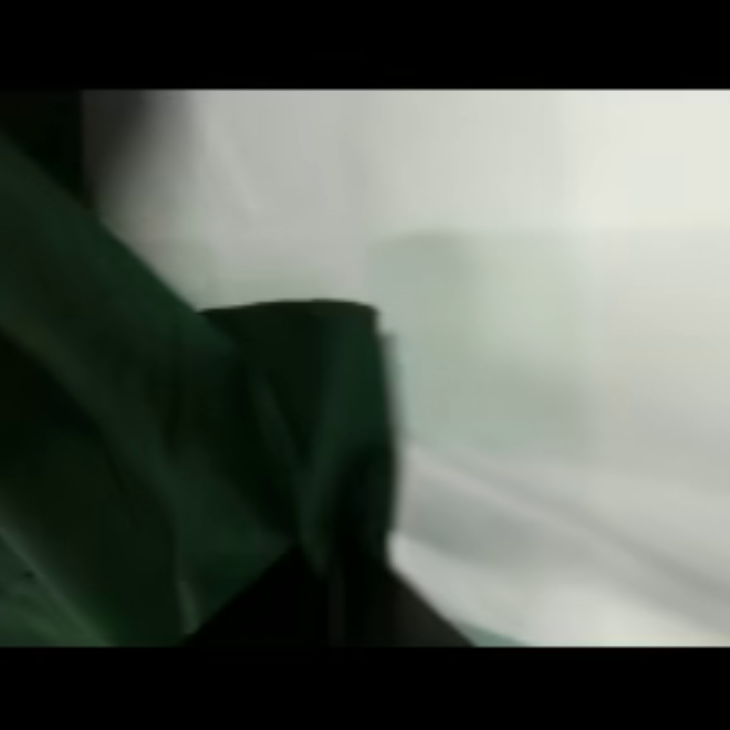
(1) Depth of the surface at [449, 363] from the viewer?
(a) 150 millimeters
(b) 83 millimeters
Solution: a
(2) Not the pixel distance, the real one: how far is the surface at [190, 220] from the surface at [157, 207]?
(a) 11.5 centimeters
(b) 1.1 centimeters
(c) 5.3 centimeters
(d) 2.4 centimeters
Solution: b
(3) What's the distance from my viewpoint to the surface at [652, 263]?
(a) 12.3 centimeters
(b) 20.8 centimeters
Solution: a
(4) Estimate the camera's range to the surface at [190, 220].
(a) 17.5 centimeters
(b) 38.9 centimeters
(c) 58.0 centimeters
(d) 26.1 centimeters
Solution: a
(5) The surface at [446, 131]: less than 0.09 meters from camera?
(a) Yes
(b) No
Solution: b
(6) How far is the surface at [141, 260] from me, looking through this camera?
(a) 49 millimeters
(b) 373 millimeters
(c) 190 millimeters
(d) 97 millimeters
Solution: c
